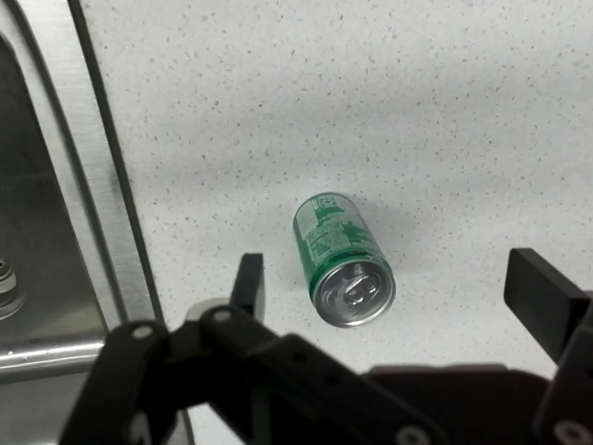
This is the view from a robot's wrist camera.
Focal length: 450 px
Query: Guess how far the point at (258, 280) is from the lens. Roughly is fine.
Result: About 0.14 metres.
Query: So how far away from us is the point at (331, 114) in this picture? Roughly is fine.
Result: About 0.34 metres.
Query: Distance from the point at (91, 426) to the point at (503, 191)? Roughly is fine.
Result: About 0.38 metres.
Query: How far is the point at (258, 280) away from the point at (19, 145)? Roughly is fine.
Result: About 0.41 metres.
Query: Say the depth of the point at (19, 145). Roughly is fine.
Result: About 0.44 metres.
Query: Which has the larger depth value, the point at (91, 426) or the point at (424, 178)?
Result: The point at (424, 178).
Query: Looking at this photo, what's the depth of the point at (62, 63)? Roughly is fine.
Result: About 0.29 metres.
